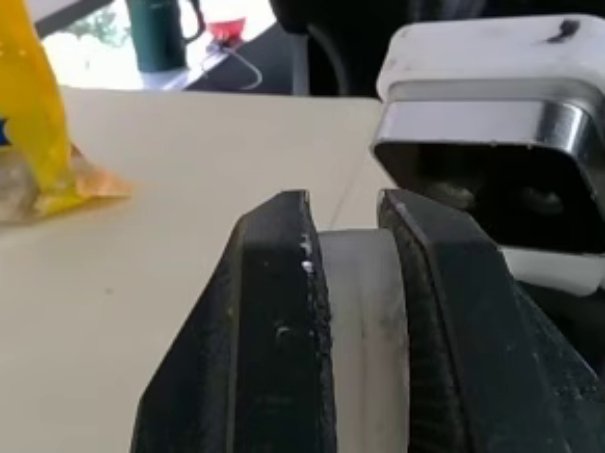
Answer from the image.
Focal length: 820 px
**Checking: how far is the spot at (448,314) from my camera right now?**
7.3 centimetres

**is the camera less than 10 centimetres away from the spot at (423,34)**
nope

**is there a white strip here**
yep

